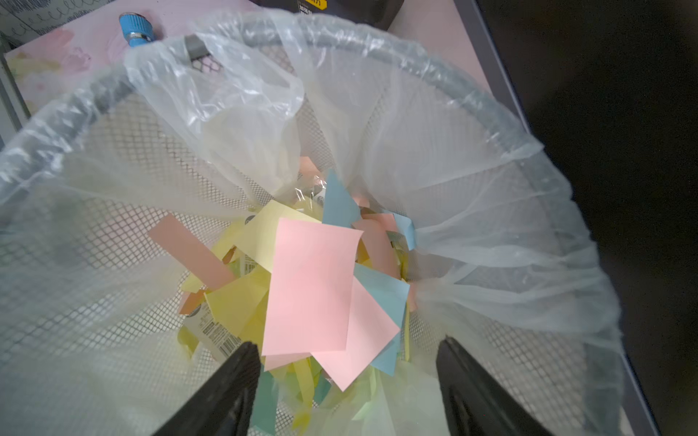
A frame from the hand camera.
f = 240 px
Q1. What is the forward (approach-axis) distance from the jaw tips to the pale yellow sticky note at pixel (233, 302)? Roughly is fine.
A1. Roughly 6 centimeters.

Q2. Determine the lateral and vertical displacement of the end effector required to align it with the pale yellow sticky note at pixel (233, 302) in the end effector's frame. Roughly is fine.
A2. 8 centimeters left, 4 centimeters down.

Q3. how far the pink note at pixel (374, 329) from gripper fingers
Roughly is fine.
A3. Roughly 6 centimeters.

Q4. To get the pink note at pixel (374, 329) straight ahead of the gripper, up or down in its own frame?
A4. Down.

